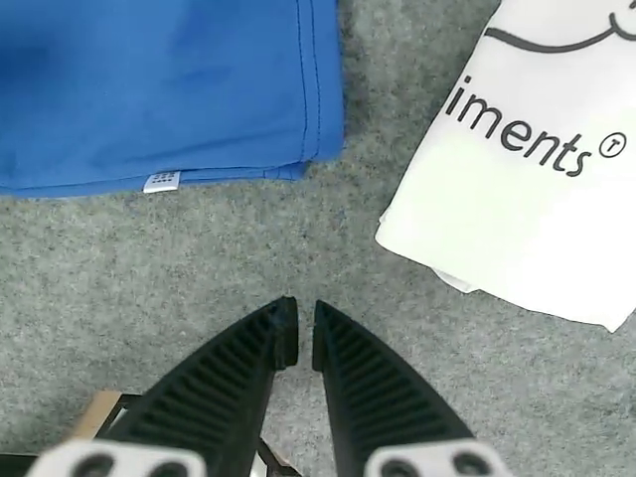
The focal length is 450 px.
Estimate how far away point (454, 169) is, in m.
0.203
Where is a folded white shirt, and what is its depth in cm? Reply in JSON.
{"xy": [528, 178], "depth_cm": 20.5}
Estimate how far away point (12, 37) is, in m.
0.195
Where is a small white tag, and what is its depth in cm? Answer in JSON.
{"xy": [162, 180], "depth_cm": 20.9}
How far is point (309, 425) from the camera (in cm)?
27.7
